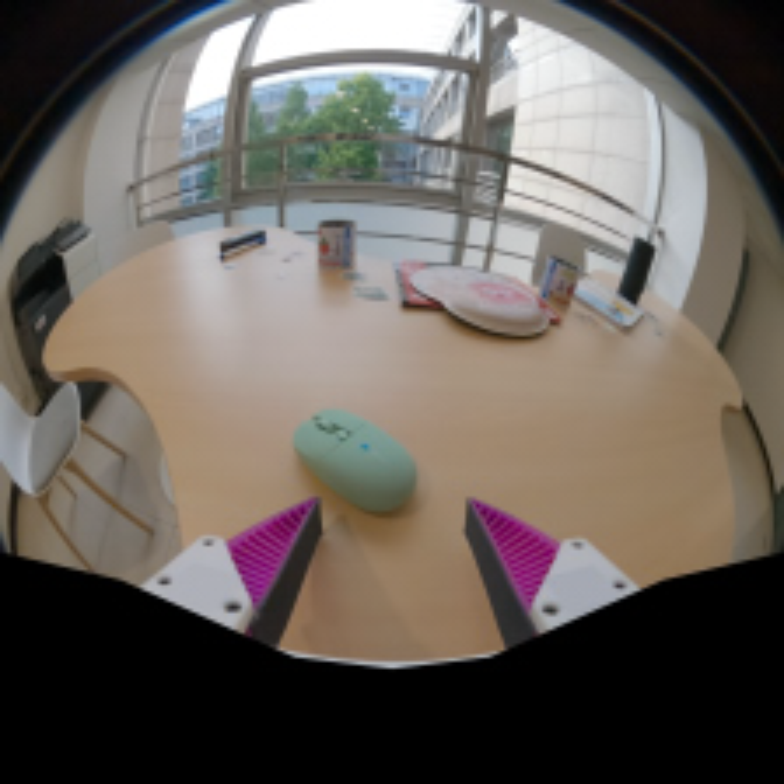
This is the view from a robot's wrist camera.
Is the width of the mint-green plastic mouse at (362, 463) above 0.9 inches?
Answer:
Yes
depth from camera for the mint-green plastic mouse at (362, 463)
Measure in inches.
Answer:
I'd say 7.8 inches.
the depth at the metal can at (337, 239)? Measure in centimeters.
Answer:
Estimated at 48.5 centimeters.
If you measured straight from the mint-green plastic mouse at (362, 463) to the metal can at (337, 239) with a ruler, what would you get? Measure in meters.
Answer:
About 0.431 meters.
